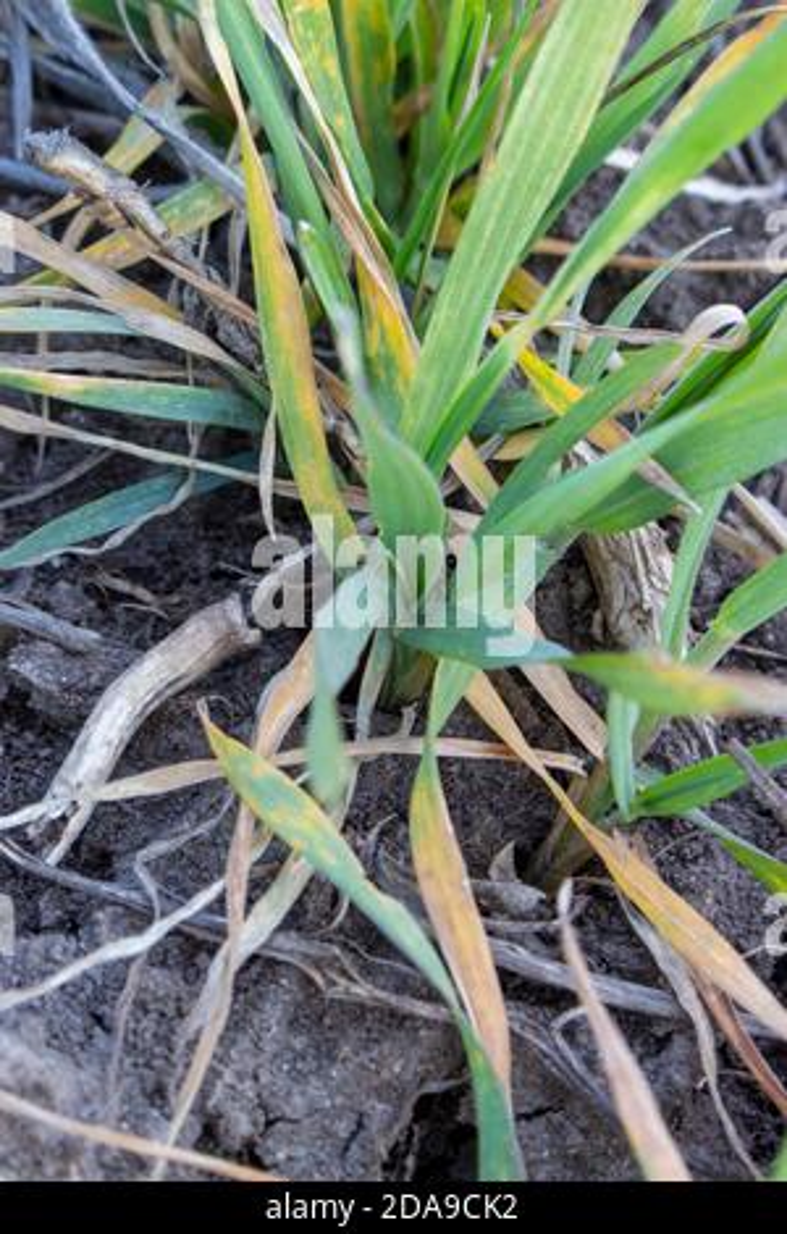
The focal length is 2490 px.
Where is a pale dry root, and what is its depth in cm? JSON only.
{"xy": [630, 584], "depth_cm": 46.3}
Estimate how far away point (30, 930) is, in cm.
43.0
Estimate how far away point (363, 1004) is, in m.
0.420
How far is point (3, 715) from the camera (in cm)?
46.4
